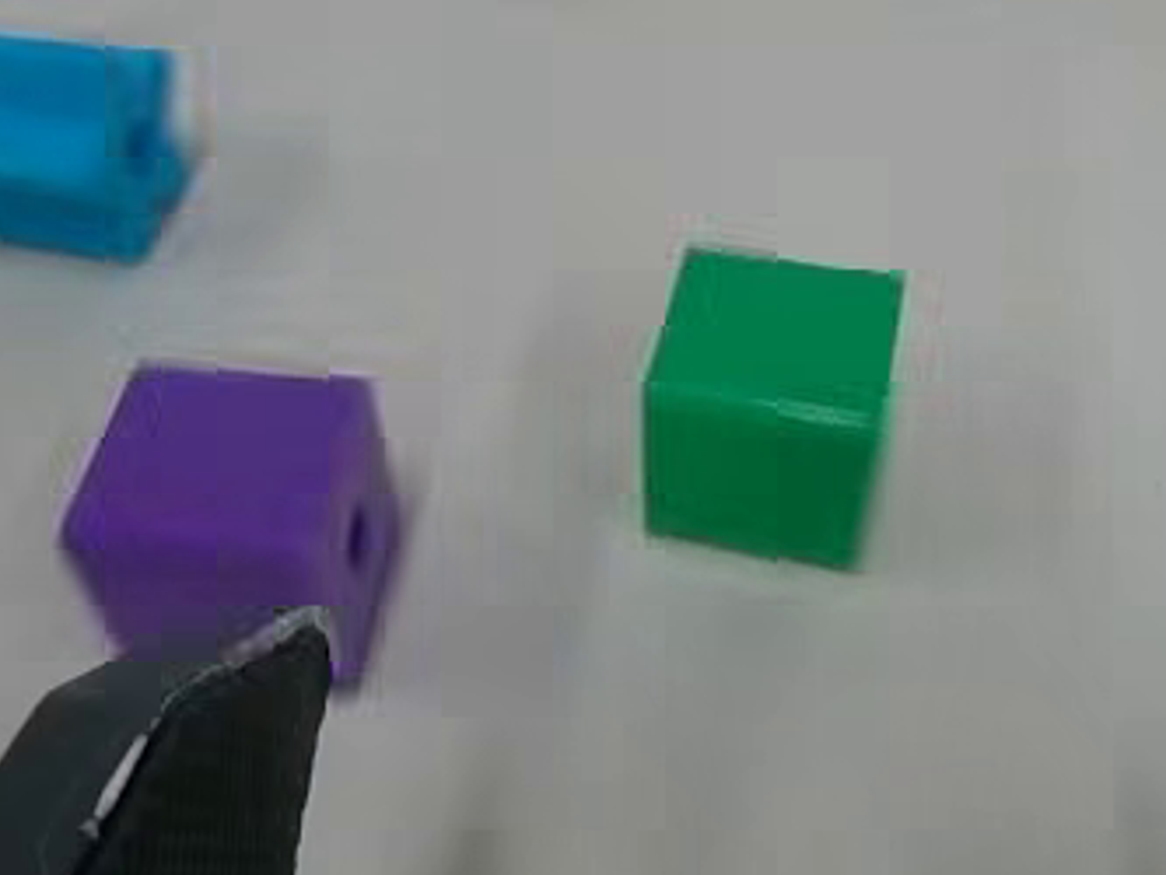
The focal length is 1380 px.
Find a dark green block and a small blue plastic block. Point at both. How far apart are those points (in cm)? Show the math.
Dark green block: pixel (772, 365), depth: about 17.0 cm
Small blue plastic block: pixel (54, 148), depth: about 21.0 cm
Gap in the image plane: about 11.4 cm
Depth gap = 21.0 - 17.0 = 4.0 cm
Distance = sqrt(gap in the image plane^2 + depth gap^2) = sqrt(11.4^2 + 4.0^2) = 12.1 cm
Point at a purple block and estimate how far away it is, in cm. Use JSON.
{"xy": [232, 498], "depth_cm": 15.3}
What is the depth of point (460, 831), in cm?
16.6
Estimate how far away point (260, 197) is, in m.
0.242
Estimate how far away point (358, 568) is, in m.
0.169
